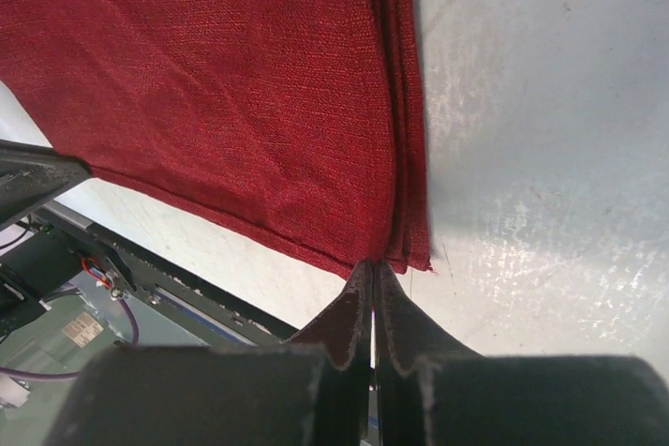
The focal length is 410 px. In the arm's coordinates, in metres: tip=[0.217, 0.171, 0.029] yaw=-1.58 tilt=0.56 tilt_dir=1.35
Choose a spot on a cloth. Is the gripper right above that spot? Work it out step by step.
Cloth: at (232, 104)
Spot straight below the gripper: (391, 245)
Offset right in the picture ≈ -0.073 m
Offset up in the picture ≈ 0.038 m
Picture right, in the arm's axes = (cos(yaw), sin(yaw)) = (cos(-1.58), sin(-1.58)) = (-0.009, -1.000)
Picture up, in the arm's axes = (-sin(yaw), cos(yaw)) = (1.000, -0.009)
Move = offset right * picture right + offset up * picture up = -0.073 * (-0.009, -1.000) + 0.038 * (1.000, -0.009) = (0.039, 0.073) m
New position = tip + move = (0.217, 0.171) + (0.039, 0.073) = (0.256, 0.244) m
Distance to move = sqrt(0.039^2 + 0.073^2) = 0.083 m
Lined up (within 0.02 m)? 0.083 >= 0.02, so no
